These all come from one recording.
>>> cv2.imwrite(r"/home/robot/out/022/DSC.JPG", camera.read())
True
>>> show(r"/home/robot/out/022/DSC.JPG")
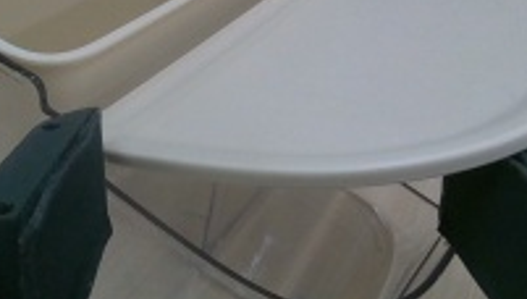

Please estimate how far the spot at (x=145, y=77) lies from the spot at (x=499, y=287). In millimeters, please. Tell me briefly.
Approximately 84mm.
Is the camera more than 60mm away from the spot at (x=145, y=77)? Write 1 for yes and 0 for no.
1
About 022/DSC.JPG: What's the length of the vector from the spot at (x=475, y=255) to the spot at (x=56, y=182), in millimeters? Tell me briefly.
I get 65mm.
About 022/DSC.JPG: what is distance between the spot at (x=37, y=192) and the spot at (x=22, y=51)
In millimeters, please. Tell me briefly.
Around 49mm, point to point.
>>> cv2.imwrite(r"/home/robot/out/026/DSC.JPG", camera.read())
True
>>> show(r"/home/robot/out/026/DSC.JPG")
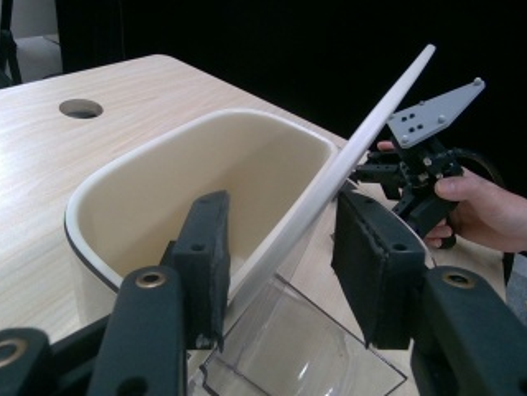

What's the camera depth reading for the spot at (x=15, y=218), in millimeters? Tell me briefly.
About 281mm from the camera.
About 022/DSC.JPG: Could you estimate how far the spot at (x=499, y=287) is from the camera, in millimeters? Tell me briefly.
Approximately 88mm.
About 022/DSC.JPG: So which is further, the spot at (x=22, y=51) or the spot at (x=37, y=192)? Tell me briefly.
The spot at (x=22, y=51), I'd say.
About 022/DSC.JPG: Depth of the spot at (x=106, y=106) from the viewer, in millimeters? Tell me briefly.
About 119mm.
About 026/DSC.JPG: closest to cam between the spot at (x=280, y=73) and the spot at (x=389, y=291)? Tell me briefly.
The spot at (x=389, y=291) is closest.
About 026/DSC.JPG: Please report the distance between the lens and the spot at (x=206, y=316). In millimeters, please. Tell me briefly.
Its depth is about 79mm.
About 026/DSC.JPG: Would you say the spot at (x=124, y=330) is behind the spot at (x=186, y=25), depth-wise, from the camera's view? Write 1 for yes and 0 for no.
0
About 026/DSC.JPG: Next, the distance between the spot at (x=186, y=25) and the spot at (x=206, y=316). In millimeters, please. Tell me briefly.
They're about 1154mm apart.
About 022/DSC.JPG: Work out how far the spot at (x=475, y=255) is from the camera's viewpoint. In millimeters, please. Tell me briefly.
Looks like 94mm.
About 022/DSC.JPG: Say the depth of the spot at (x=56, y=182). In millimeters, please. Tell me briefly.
It's about 74mm away.
